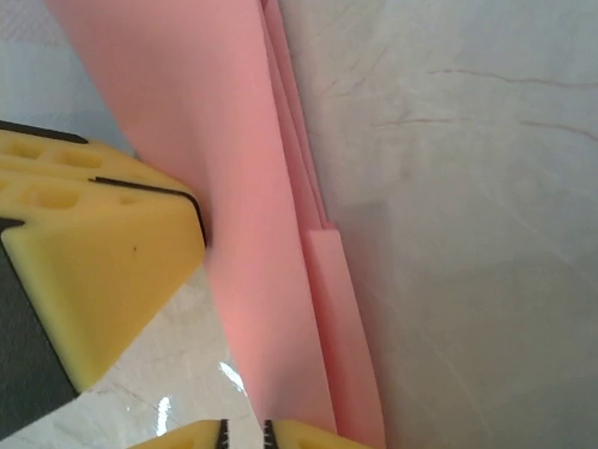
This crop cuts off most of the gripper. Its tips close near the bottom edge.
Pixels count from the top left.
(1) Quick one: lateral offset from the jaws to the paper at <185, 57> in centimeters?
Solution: The lateral offset of the paper at <185, 57> from the gripper fingertips is 1.2 centimetres to the left.
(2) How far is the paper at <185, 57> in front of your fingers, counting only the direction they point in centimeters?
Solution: Projected onto the approach axis, the distance from the fingertips to the paper at <185, 57> comes to 3.5 centimetres.
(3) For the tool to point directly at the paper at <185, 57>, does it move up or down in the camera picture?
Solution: Per the wrist feed, pointing the jaws at the paper at <185, 57> needs a move up.
